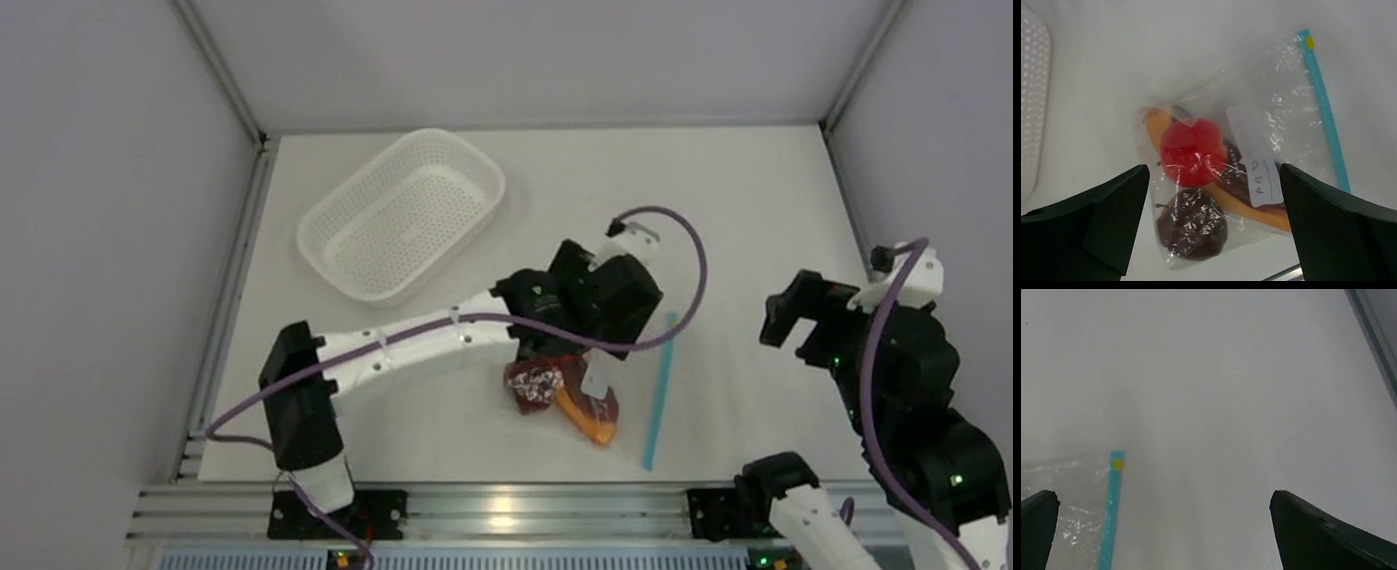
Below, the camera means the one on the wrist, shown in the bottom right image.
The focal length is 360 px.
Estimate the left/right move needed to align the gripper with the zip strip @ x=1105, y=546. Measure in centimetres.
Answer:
Left 7.5 centimetres.
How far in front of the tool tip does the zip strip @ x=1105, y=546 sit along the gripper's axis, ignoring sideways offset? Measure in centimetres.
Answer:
10.8 centimetres.
